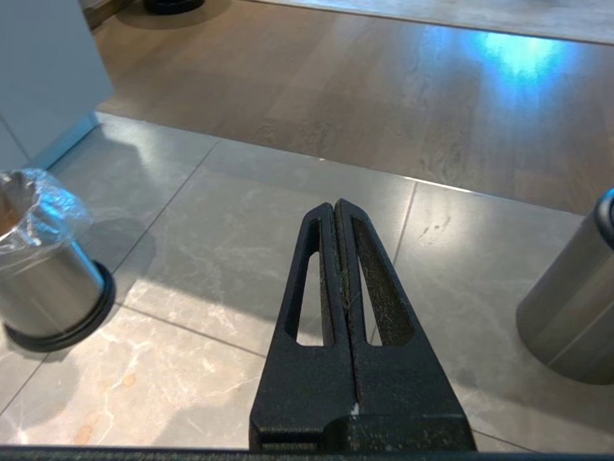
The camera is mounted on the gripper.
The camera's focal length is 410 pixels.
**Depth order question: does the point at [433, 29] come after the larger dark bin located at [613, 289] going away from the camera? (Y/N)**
Y

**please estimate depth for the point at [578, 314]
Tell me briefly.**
662mm from the camera.

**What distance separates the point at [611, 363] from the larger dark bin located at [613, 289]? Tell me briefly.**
174mm or so.

